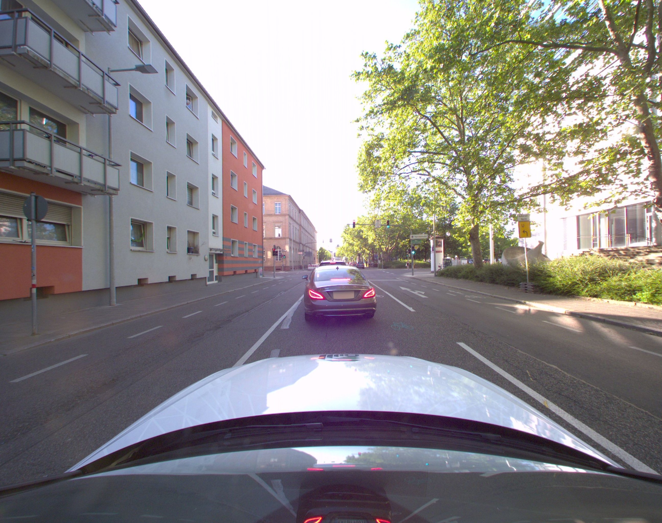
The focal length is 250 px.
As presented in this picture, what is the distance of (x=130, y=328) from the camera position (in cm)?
636

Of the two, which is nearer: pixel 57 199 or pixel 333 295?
pixel 333 295

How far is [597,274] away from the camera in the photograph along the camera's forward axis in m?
9.04

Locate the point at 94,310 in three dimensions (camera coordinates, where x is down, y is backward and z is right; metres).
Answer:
(1.66, -8.23, -8.02)

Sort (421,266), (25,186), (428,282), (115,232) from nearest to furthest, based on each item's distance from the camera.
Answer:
(25,186), (115,232), (428,282), (421,266)

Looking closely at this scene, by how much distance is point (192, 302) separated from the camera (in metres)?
10.4

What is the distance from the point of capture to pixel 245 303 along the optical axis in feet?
32.5

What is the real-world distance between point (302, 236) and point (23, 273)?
175ft

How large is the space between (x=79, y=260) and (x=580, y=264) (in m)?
17.8

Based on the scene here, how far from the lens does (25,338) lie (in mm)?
5383

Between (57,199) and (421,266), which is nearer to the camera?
(57,199)

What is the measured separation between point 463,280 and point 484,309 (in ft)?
34.0

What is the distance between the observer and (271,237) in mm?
44707

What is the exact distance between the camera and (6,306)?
6465 millimetres

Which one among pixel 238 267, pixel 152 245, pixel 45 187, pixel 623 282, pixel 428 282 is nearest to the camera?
pixel 45 187

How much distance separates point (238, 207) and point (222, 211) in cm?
311

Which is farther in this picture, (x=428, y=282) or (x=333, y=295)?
(x=428, y=282)

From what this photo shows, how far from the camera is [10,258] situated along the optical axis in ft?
21.1

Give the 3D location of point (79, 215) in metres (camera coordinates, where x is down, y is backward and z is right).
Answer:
(-1.46, -8.27, -8.54)

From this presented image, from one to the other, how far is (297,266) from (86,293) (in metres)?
44.9

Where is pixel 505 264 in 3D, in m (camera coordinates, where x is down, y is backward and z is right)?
(0.27, -13.96, 9.57)

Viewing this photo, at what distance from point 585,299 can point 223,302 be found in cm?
1328

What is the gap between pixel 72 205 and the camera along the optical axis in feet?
26.2
